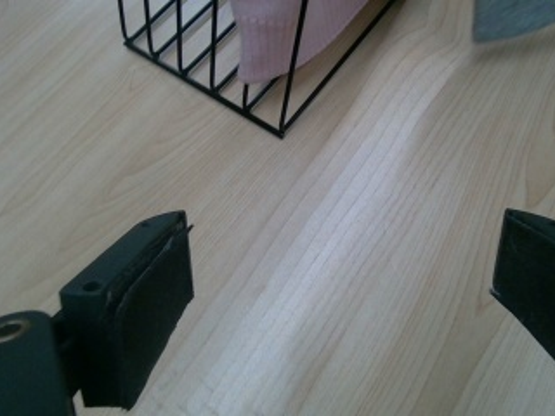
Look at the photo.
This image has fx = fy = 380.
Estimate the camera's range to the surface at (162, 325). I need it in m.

About 0.084 metres.

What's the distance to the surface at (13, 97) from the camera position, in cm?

Roughly 30.4 centimetres from the viewpoint.

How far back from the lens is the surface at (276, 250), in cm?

That's 22.9 centimetres.

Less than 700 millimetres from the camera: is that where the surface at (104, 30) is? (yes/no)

Yes

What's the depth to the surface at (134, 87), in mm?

It's roughly 292 millimetres from the lens.

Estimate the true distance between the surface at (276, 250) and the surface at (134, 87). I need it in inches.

That's roughly 6.8 inches.

